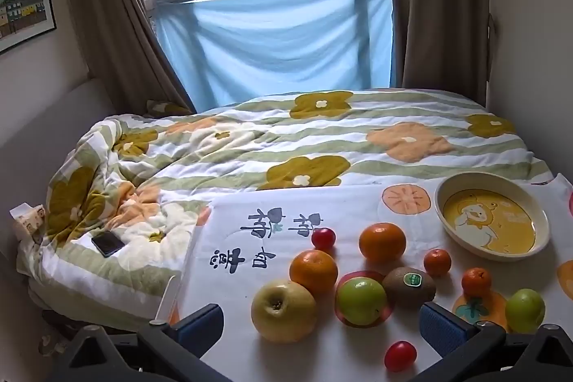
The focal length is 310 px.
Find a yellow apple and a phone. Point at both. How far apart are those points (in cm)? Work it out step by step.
Yellow apple: pixel (283, 310), depth ≈ 29.9 cm
Phone: pixel (107, 243), depth ≈ 75.6 cm
Difference across the image ≈ 61.1 cm
Depth difference = 75.6 − 29.9 = 45.7 cm
Distance = √(difference across the image² + depth difference²) = √(61.1² + 45.7²) = 76.3 cm
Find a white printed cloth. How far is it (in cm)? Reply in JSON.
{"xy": [228, 280], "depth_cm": 40.1}
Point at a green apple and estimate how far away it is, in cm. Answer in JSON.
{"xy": [361, 301], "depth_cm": 31.4}
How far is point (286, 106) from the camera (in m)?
1.260
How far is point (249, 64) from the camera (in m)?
1.458
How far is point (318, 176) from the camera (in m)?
0.868
